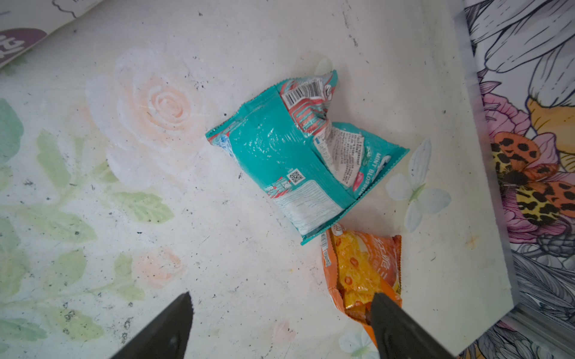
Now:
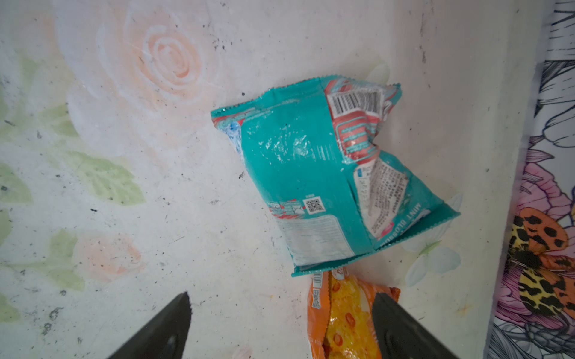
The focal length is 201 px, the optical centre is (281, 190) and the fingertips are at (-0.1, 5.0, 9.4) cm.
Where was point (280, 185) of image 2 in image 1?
[268, 170]
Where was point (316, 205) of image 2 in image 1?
[297, 176]
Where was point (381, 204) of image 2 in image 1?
[346, 160]
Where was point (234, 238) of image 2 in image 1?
[248, 227]
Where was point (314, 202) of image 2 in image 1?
[294, 174]
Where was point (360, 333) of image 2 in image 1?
[363, 268]
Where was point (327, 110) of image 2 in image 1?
[283, 105]
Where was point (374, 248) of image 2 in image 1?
[355, 198]
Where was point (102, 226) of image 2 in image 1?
[147, 243]
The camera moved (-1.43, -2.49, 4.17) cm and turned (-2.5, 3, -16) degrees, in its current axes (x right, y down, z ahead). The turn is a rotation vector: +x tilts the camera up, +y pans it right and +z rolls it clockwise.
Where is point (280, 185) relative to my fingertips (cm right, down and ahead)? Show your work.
Same point in image 1: (268, 170)
Lens distortion: small
With the camera's turn undone = (268, 170) rotated by (2.5, -3, 16) degrees = (265, 157)
Parallax in y = 157 - 185 = -28 px
Pixels from centre = 157 - 190 = -33 px
Depth = (focal length * move down - pixels from centre * move ahead) / parallax = (201 * (-2.49) - (-33) * 4.17) / (-28) = (-500.49 - (-137.61)) / (-28) = -362.88 / (-28) = 13.0 cm
Right of the camera = (x - centre x) * depth / focal length = (280 - 281) * 13.0 / 201 = -0.1 cm
Down from the camera = (y - centre y) * depth / focal length = (185 - 190) * 13.0 / 201 = -0.3 cm
From the fingertips = (right, down, depth) - fingertips = (-0.1, -0.3, 13.0) - (-0.1, 5.0, 9.4) = (0.0, -5.3, 3.6) cm
Would closing now pinch that exact spot? no
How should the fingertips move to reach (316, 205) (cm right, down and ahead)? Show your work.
Same point in image 1: (297, 176)
Lens distortion: small
With the camera's turn undone = (297, 176) rotated by (2.5, -3, 16) degrees = (291, 171)
Parallax in y = 171 - 205 = -34 px
Pixels from centre = 171 - 190 = -19 px
Depth = (focal length * move down - pixels from centre * move ahead) / parallax = (201 * (-2.49) - (-19) * 4.17) / (-34) = (-500.49 - (-79.23)) / (-34) = -421.26 / (-34) = 12.4 cm
Right of the camera = (x - centre x) * depth / focal length = (316 - 281) * 12.4 / 201 = 2.2 cm
Down from the camera = (y - centre y) * depth / focal length = (205 - 190) * 12.4 / 201 = 0.9 cm
From the fingertips = (right, down, depth) - fingertips = (2.2, 0.9, 12.4) - (-0.1, 5.0, 9.4) = (2.3, -4.1, 3.0) cm
Would closing now pinch that exact spot? no
